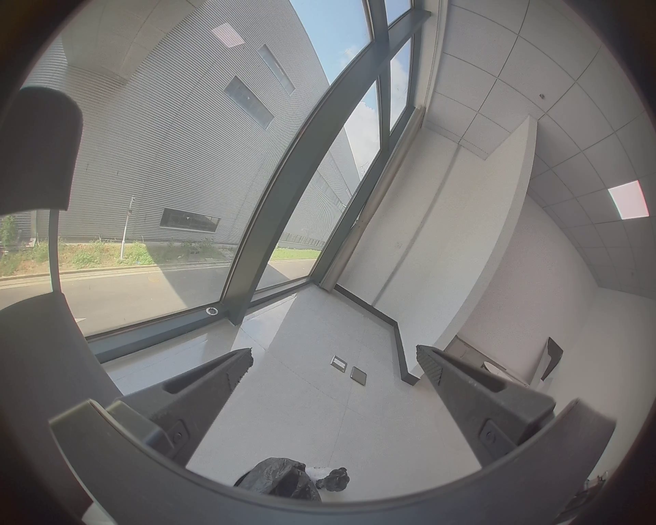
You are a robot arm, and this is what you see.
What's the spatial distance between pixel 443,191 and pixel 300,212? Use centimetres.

206.4 centimetres.

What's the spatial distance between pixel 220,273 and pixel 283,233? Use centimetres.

52.1 centimetres.

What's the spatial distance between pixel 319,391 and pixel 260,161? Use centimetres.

121.1 centimetres.

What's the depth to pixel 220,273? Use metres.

0.888 metres.

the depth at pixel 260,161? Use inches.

28.5 inches.

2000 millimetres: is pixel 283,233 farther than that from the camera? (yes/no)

No.

